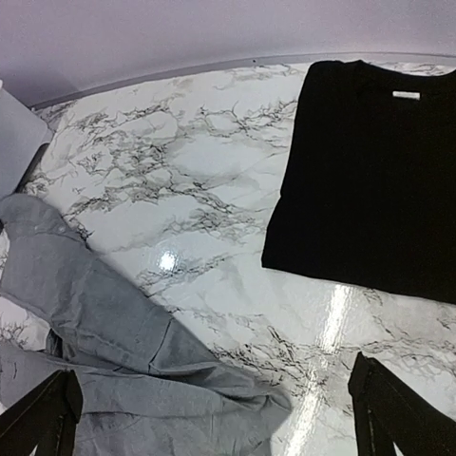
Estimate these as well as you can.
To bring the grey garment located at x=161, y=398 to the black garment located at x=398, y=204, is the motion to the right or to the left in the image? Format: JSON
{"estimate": "right"}
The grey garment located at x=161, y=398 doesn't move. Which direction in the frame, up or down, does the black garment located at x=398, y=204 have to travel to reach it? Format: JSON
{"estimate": "down"}
